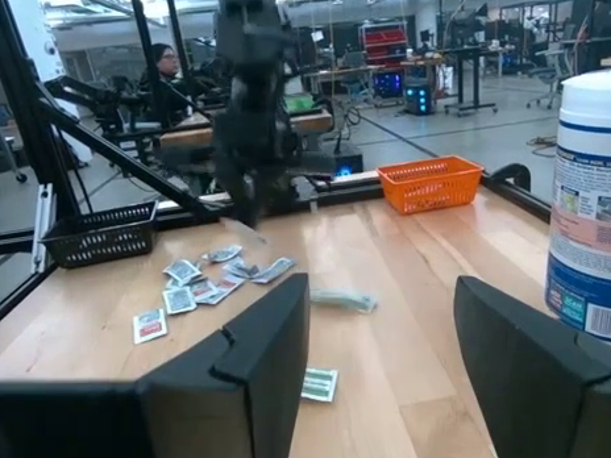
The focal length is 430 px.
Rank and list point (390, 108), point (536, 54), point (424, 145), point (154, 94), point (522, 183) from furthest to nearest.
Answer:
point (390, 108) → point (536, 54) → point (424, 145) → point (154, 94) → point (522, 183)

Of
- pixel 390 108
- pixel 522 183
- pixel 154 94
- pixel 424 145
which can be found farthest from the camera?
pixel 390 108

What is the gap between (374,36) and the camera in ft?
14.407

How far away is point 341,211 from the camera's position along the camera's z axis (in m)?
0.735

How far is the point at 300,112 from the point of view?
1.762 m

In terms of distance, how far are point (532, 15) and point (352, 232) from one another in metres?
4.875

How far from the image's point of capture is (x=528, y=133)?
11.536 feet

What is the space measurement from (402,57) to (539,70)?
1.493 metres

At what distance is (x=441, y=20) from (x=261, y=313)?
16.561 ft

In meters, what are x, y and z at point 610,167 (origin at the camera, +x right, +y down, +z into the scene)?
(0.212, -0.043, 0.279)

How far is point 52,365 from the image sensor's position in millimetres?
428

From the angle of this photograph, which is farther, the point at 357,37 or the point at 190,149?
the point at 357,37

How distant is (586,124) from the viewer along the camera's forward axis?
284mm

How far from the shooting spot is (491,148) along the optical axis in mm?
3209

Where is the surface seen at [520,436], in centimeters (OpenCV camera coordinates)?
(3.8, 3.6, 7.1)

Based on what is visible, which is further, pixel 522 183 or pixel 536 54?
pixel 536 54

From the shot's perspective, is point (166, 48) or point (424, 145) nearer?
point (166, 48)

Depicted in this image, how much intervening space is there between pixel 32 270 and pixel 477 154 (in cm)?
297.7

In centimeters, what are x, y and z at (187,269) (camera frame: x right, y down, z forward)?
(-15.7, 5.4, 59.0)

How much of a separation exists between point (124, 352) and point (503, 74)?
5.097m

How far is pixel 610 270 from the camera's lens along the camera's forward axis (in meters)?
0.305

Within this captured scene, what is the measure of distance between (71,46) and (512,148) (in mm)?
4387

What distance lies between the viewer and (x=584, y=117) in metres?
0.285
